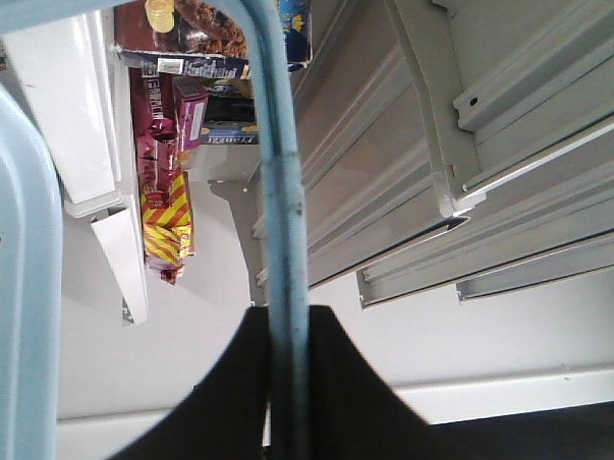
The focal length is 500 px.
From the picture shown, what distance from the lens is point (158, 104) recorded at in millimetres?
481

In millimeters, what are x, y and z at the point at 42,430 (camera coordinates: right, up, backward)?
(-117, -89, -225)

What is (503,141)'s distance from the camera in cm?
38.7

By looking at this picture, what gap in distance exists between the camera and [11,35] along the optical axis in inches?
6.44

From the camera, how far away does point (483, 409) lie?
1.378 metres

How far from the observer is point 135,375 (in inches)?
48.41

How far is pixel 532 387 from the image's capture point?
1.431 meters

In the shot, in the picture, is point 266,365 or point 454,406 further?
point 454,406

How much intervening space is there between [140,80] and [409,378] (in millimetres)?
1102

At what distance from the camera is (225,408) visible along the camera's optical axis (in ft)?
0.249

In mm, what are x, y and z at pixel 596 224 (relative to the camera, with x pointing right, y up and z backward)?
(348, 7, -623)

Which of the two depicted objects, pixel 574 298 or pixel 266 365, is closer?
pixel 266 365

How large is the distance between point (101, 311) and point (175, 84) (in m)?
0.840

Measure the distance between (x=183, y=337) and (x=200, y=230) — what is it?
0.899 ft

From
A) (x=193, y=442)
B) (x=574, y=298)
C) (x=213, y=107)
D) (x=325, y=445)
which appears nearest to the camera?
(x=193, y=442)

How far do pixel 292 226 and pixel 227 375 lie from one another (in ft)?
0.109

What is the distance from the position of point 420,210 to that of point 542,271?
680mm

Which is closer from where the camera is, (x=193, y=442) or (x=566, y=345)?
(x=193, y=442)

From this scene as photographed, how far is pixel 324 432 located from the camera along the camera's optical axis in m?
0.086

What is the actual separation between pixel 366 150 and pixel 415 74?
18.9 centimetres

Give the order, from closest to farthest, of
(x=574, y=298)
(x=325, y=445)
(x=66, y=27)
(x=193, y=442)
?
(x=193, y=442), (x=325, y=445), (x=66, y=27), (x=574, y=298)

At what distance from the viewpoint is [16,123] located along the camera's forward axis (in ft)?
0.752

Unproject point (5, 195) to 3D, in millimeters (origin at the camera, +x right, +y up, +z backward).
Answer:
(-144, 16, -238)
